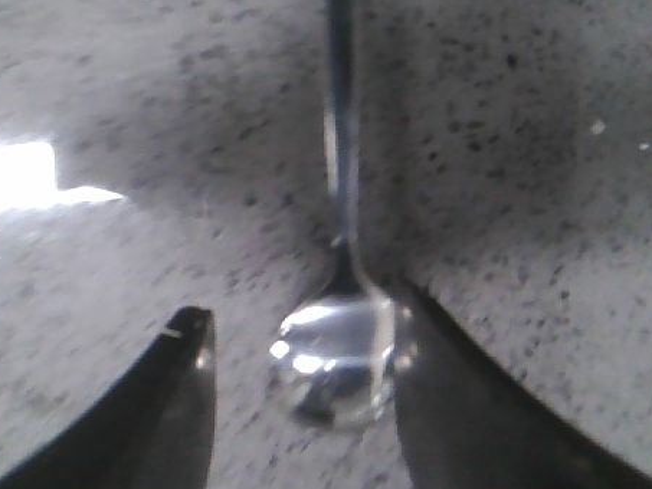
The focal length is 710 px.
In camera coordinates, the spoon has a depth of 7 inches.
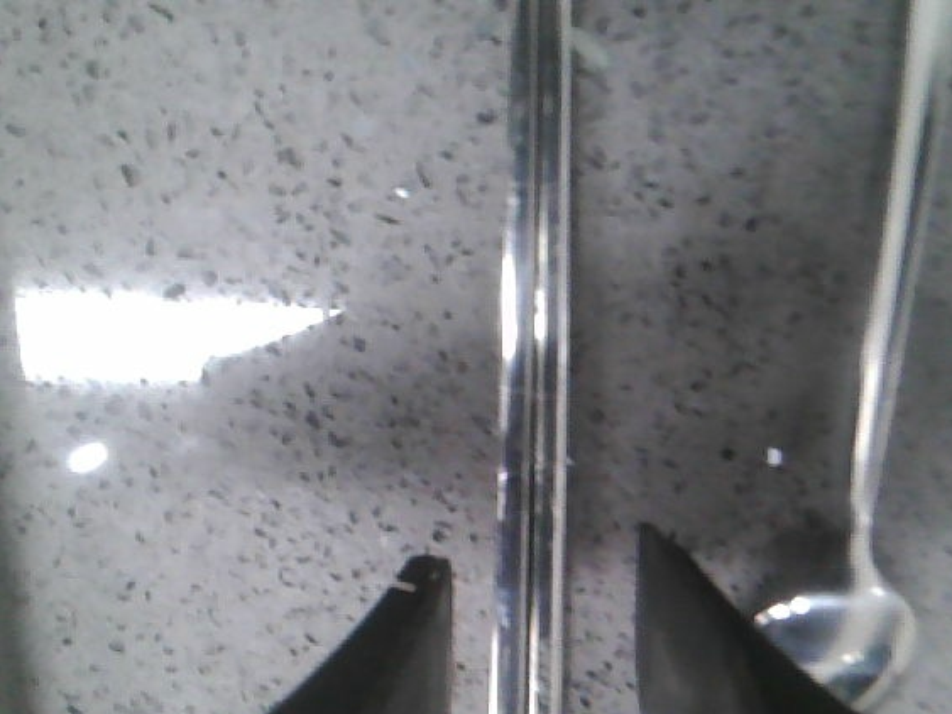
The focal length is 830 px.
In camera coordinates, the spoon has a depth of 7 inches.
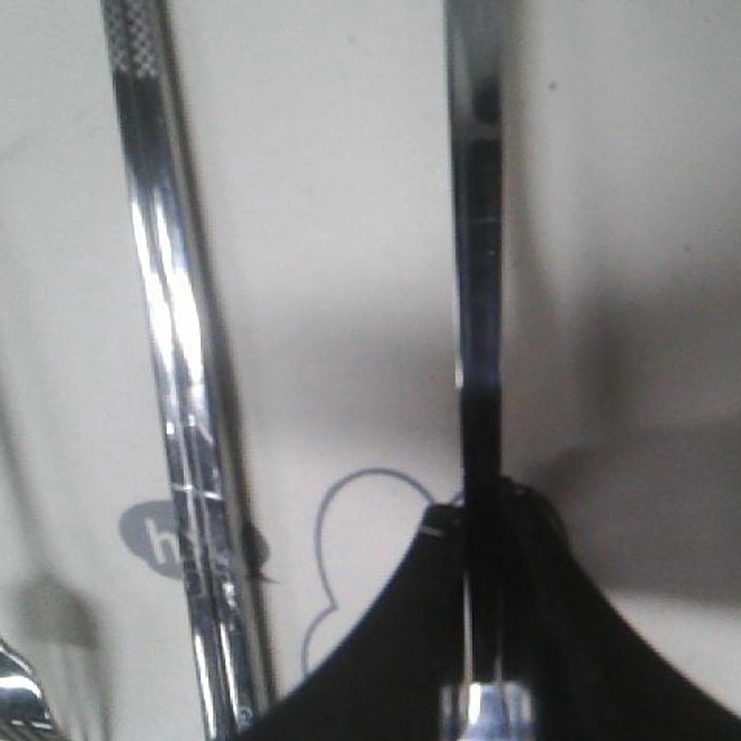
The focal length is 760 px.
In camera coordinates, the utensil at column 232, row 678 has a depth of 6 inches.
